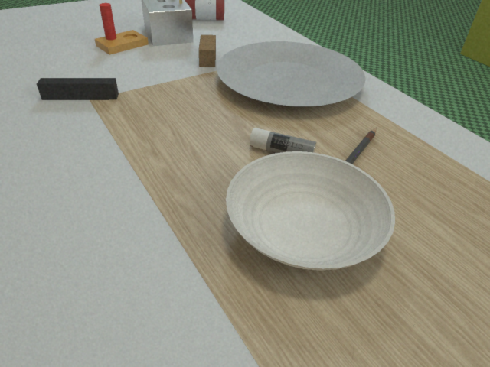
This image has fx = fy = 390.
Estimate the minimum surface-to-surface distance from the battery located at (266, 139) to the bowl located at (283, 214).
2.8 cm

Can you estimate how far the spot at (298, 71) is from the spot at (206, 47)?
14.1 cm

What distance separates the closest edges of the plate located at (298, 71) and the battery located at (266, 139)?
5.6 cm

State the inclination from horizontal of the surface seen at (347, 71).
19°

